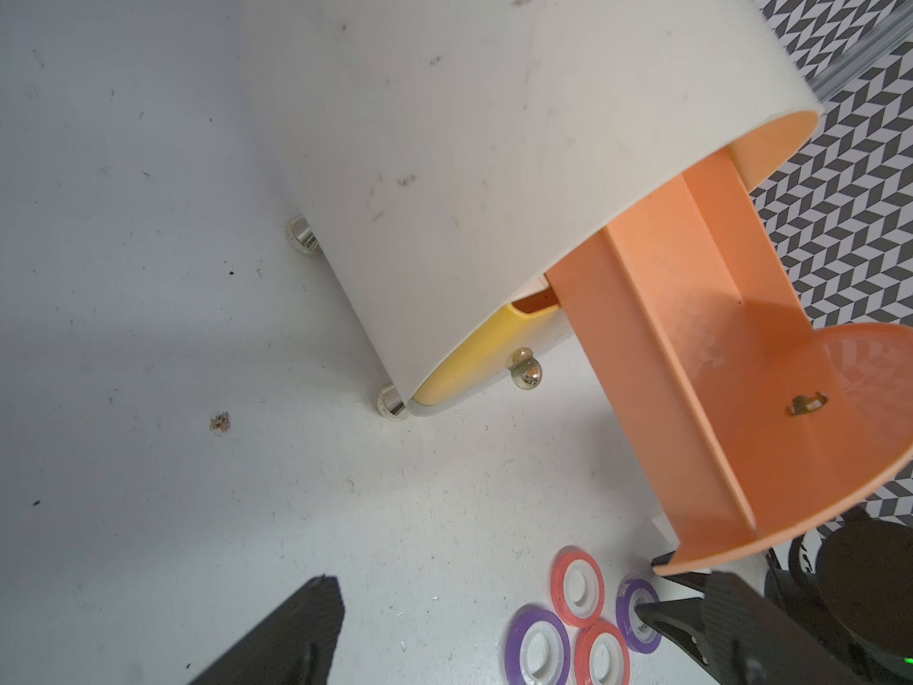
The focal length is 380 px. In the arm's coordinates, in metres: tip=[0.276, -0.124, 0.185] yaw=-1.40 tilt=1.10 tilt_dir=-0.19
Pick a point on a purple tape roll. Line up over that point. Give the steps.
Purple tape roll: pixel (636, 591)
Where the gripper would land: (320, 584)
Error right in the picture ≈ 0.283 m
Error up in the picture ≈ -0.003 m
Picture right, in the arm's axes = (cos(yaw), sin(yaw)) = (cos(-1.40), sin(-1.40)) = (0.170, -0.985)
Picture up, in the arm's axes = (-sin(yaw), cos(yaw)) = (0.985, 0.170)
Move = error right × picture right + error up × picture up = 0.283 × (0.170, -0.985) + (-0.003) × (0.985, 0.170) = (0.045, -0.279) m
New position = tip + move = (0.276, -0.124) + (0.045, -0.279) = (0.321, -0.403) m
Distance to move = √(0.045² + (-0.279)²) = 0.283 m
Already lined up (within 0.02 m)? 0.283 ≥ 0.02, so no
